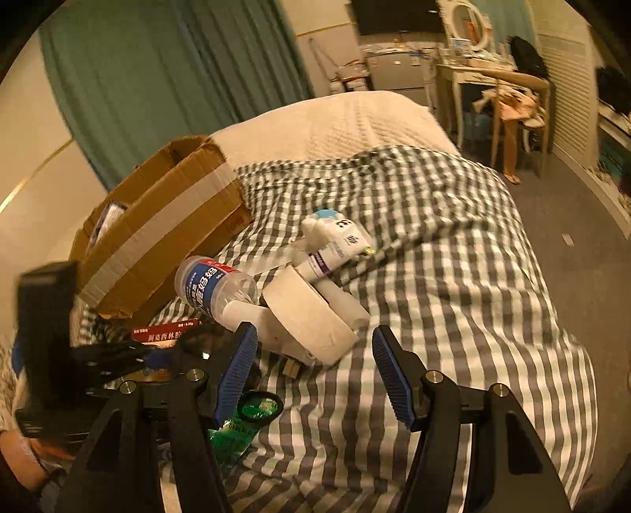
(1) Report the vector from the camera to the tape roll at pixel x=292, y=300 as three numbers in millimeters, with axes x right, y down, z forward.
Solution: [-15, 23, 159]
